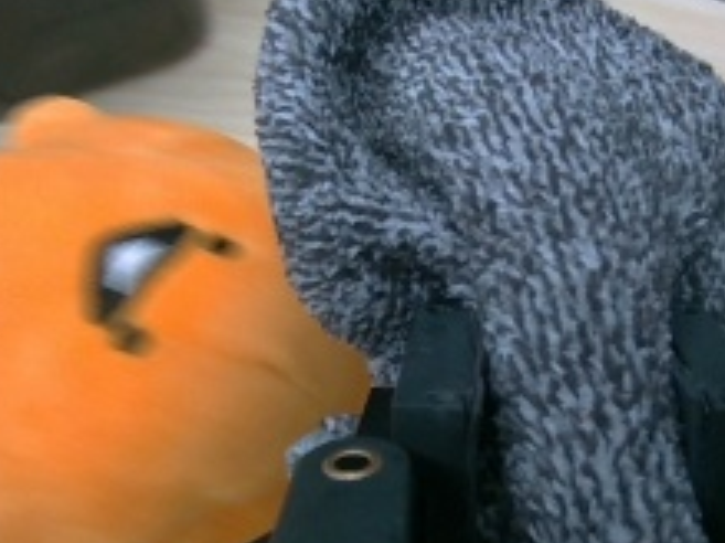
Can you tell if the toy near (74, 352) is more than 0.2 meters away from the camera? nope
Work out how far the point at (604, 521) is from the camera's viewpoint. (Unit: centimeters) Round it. 7 centimeters
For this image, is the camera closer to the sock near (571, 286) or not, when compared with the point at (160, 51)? yep
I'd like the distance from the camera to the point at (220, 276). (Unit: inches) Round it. 5 inches
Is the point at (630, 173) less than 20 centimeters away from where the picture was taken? yep
